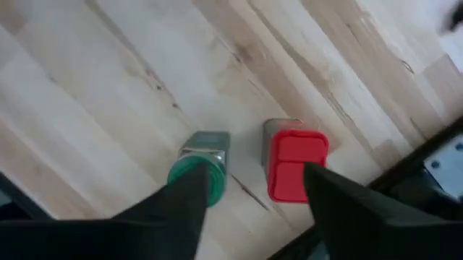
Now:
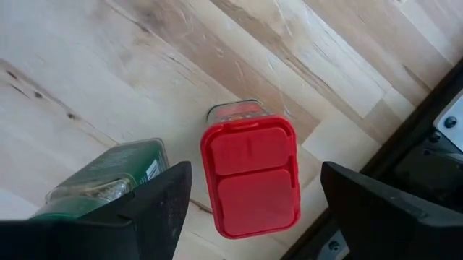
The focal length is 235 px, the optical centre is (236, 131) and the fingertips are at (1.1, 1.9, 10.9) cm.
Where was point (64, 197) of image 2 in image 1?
[194, 151]
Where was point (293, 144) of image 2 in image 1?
[326, 151]
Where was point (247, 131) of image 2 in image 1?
[302, 137]
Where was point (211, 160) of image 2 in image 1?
[277, 150]
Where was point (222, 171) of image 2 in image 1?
[282, 158]
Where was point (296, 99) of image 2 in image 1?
[327, 125]
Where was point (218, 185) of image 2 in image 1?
[278, 165]
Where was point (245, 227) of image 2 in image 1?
[286, 195]
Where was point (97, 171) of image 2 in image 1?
[202, 143]
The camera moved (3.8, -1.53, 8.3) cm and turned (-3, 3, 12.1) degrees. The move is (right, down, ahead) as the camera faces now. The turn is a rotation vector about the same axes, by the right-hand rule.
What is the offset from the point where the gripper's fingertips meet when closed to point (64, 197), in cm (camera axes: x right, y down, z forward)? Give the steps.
Same point in image 1: (194, 151)
Lens distortion: small
Without the rotation = (194, 151) rotated by (3, -3, -12.1) degrees = (185, 149)
Parallax in x = 185 - 64 = 121 px
Pixels from centre = 185 - 236 = -51 px
Depth = (focal length · move right - pixels from centre · move ahead) / parallax = (235 · 3.8 - (-51) · 8.3) / 121 = (893 - (-423.3)) / 121 = 1316.3 / 121 = 10.9 cm
Right of the camera = (x - centre x) · depth / focal length = (64 - 236) · 10.9 / 235 = -8.0 cm
Down from the camera = (y - centre y) · depth / focal length = (197 - 131) · 10.9 / 235 = 3.1 cm
From the fingertips = (right, down, depth) - fingertips = (-8.0, 3.1, 10.9) - (1.1, 1.9, 10.9) = (-9.1, 1.2, 0.0) cm
Between the fingers? no
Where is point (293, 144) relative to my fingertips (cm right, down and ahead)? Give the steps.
Same point in image 1: (326, 151)
Lens distortion: small
Without the rotation = (326, 151) rotated by (3, -3, -12.1) degrees = (313, 121)
Parallax in y = 121 - 144 = -23 px
Pixels from centre = 121 - 131 = -10 px
Depth = (focal length · move down - pixels from centre · move ahead) / parallax = (235 · (-1.53) - (-10) · 8.3) / (-23) = (-359.55 - (-83)) / (-23) = -276.55 / (-23) = 12.0 cm
Right of the camera = (x - centre x) · depth / focal length = (293 - 236) · 12.0 / 235 = 2.9 cm
Down from the camera = (y - centre y) · depth / focal length = (144 - 131) · 12.0 / 235 = 0.7 cm
From the fingertips = (right, down, depth) - fingertips = (2.9, 0.7, 12.0) - (1.1, 1.9, 10.9) = (1.8, -1.2, 1.1) cm
Between the fingers? maybe
